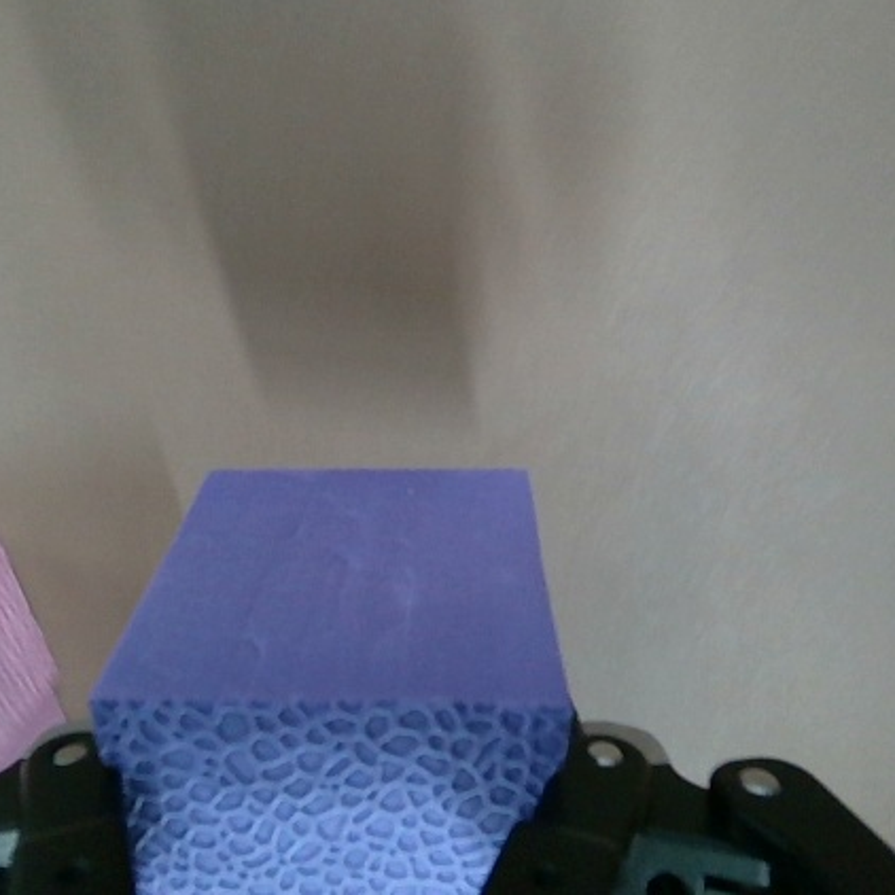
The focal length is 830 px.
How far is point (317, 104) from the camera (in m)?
0.208
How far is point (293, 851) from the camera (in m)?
0.107
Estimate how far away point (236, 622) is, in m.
0.112
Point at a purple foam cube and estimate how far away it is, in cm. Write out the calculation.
Position in the image: (334, 705)
Edges: (98, 682), (565, 682)
Apparent size = 565 - 98 = 467 px
Real size: about 5.8 cm
Distance from the camera = focal length * real size / apparent size = 830 * 5.8 / 467 = 10.3 cm
